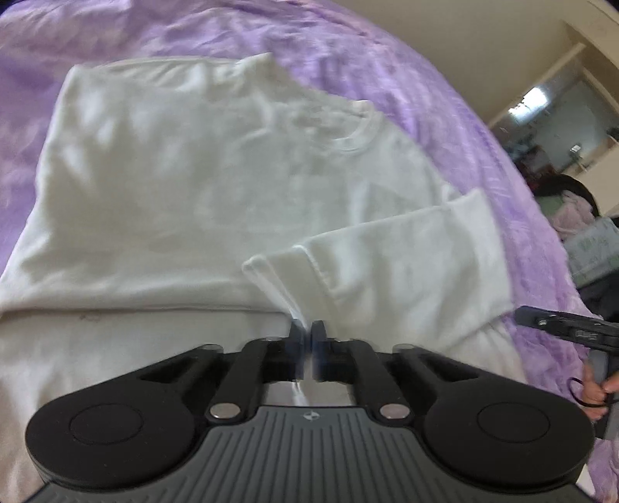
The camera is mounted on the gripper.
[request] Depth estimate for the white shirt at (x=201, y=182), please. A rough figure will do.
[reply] about 19 centimeters
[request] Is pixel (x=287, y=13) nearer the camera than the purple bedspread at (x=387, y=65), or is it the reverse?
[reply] pixel (x=287, y=13)
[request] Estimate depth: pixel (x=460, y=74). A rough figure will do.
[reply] about 171 centimeters
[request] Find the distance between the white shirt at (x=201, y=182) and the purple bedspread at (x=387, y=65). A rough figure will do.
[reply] about 67 centimeters
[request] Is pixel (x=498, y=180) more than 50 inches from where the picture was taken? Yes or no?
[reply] no
